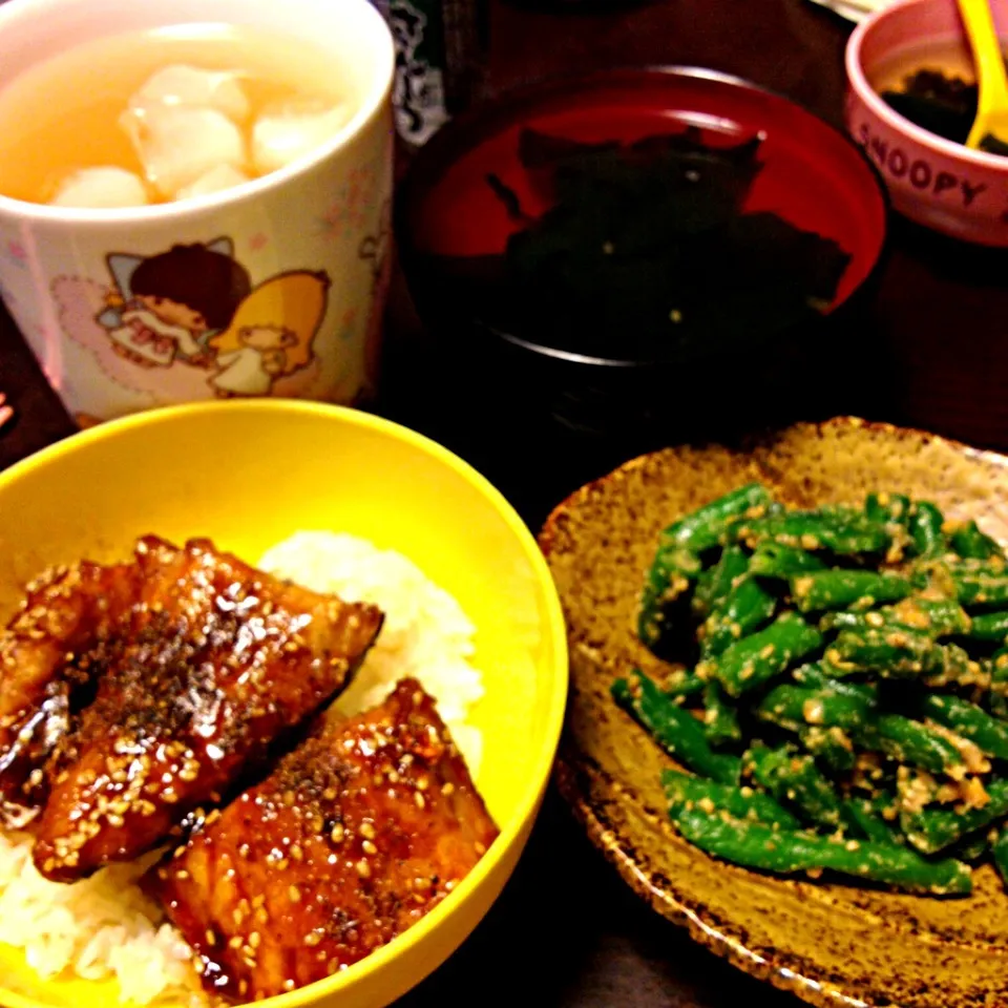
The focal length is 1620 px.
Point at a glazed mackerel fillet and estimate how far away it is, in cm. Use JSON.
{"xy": [327, 853], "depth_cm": 31.2}
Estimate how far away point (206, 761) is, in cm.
31.9
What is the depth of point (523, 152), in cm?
44.6
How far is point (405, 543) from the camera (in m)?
0.383
